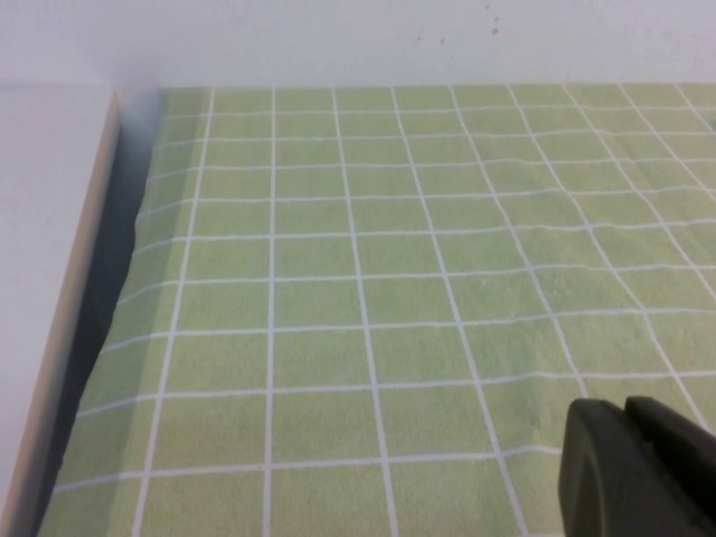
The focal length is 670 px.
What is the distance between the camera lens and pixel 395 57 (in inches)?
21.51

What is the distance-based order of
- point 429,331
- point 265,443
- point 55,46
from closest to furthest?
point 265,443 < point 429,331 < point 55,46

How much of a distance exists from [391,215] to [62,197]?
20.5cm

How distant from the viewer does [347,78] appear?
1.815ft

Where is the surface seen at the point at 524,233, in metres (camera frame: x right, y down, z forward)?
(0.104, -0.027, 0.414)

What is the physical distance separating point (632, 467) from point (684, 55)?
0.586 metres

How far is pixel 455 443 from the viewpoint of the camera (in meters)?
0.294

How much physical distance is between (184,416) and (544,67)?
0.429 meters

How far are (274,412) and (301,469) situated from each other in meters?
0.032

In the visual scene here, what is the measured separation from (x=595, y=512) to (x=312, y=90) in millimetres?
499

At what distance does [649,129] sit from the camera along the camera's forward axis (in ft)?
1.730

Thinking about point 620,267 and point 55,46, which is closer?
point 620,267

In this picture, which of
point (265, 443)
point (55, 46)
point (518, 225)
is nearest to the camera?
point (265, 443)

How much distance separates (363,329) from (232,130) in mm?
220

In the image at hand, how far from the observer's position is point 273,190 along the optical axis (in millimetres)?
438

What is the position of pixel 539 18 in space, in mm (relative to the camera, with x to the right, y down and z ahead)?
(147, -205, 539)

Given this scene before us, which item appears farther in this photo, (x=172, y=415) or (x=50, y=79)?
(x=50, y=79)

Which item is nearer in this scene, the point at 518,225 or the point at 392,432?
the point at 392,432

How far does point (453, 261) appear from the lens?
0.391m

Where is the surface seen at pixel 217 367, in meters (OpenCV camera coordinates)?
(-0.064, 0.043, 0.320)

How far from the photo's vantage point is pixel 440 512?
0.883 ft

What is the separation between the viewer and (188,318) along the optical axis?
34.4cm

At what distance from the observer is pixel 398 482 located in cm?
27.9
